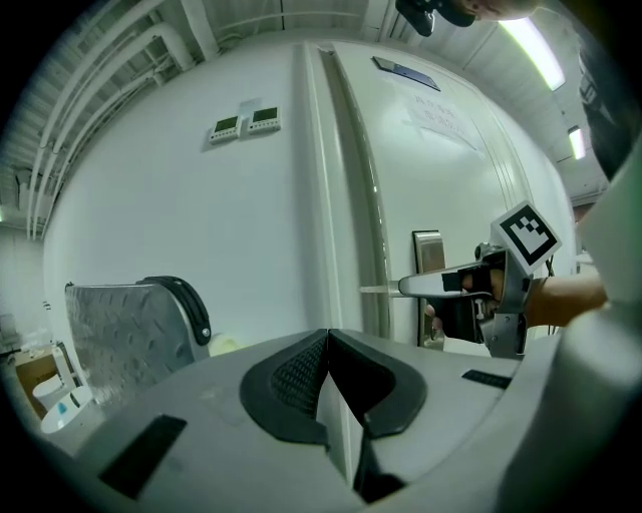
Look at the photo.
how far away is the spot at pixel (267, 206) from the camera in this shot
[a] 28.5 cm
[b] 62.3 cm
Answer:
[a]
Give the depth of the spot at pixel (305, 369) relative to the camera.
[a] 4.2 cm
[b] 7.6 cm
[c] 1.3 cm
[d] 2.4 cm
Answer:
[b]
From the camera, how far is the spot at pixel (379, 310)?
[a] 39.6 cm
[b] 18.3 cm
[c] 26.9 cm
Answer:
[c]
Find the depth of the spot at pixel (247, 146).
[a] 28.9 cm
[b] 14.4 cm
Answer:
[a]
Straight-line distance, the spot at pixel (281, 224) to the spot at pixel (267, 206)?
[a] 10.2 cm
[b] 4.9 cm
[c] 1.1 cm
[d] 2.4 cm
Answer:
[b]
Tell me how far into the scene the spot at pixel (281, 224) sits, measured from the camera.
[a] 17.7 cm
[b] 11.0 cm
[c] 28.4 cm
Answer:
[c]
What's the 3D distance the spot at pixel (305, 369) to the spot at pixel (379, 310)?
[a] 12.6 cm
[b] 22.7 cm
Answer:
[b]
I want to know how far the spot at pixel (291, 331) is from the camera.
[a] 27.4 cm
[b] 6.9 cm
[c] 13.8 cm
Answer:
[a]
